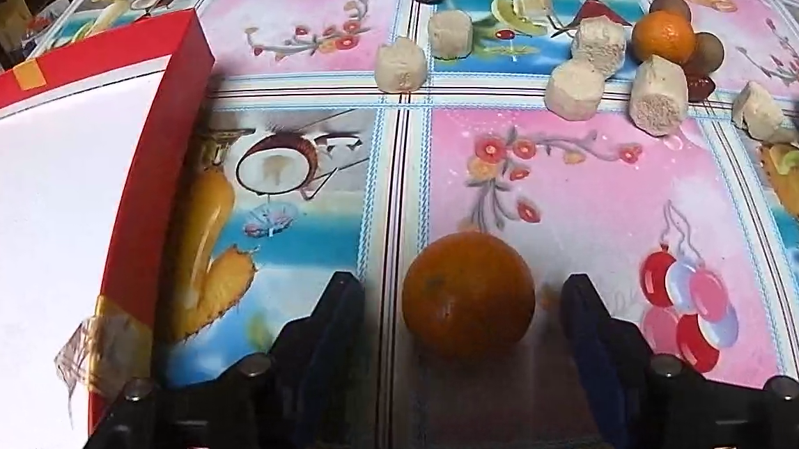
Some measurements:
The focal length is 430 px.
Q: Scrolling through this picture from its upper end, which of the orange at (467,294) or the brown round fruit at (669,2) do you come across first?
A: the brown round fruit
Q: Looking from the camera, on which side of the orange at (467,294) would you find the brown round fruit at (669,2), left or right?
A: right
Q: To crop this photo so the brown round fruit at (669,2) is cut out but the orange at (467,294) stays in, which side should be trimmed: right or left?
A: right
Q: If y grows downward from the top of the photo, does the orange at (467,294) have a smaller y than the brown round fruit at (669,2)?
A: no
